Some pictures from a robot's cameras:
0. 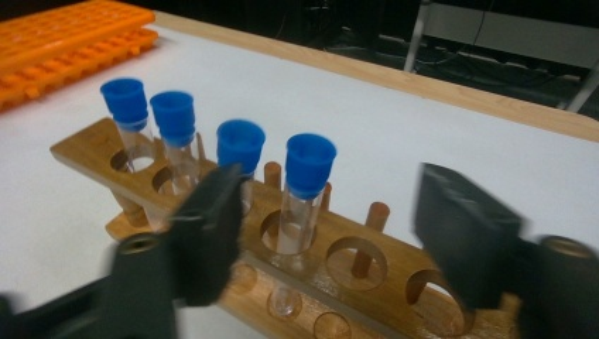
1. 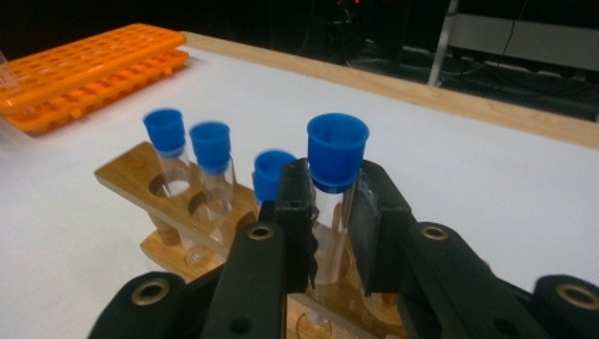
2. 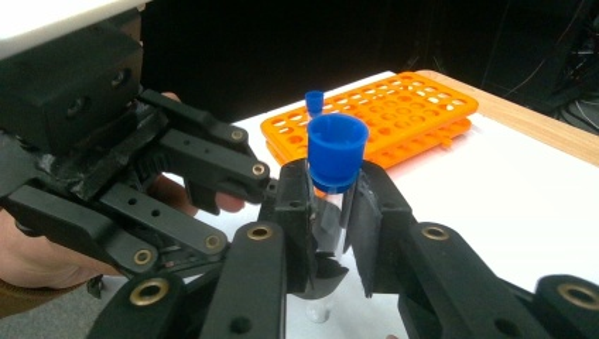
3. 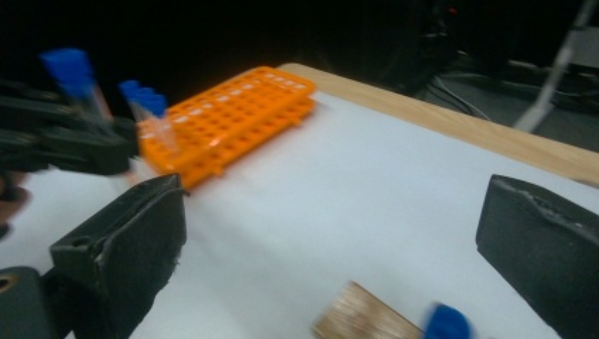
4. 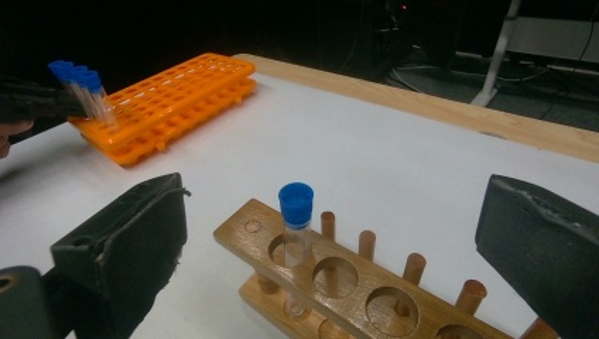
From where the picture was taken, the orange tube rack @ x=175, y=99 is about forty-one centimetres away.
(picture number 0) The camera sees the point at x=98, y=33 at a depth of thirty-eight centimetres.
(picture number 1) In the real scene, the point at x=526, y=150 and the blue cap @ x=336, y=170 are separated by thirty-two centimetres, point to point.
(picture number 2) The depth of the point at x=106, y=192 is twelve centimetres.
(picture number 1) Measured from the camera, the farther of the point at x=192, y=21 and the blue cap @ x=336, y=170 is the point at x=192, y=21.
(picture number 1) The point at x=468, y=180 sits twenty-seven centimetres from the camera.
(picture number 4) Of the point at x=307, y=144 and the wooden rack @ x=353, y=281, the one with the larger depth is the point at x=307, y=144.
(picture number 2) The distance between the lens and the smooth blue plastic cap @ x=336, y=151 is seven centimetres.
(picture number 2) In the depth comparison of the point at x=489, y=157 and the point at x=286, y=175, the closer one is the point at x=286, y=175.
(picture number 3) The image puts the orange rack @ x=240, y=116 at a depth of thirty-nine centimetres.
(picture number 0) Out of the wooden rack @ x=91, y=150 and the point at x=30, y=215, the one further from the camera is the point at x=30, y=215.
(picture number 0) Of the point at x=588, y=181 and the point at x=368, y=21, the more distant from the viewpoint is the point at x=368, y=21.
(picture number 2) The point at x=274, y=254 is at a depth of six centimetres.
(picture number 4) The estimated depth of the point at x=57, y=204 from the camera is thirty-four centimetres.
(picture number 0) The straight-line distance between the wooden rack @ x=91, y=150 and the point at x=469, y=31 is one hundred seventy centimetres.
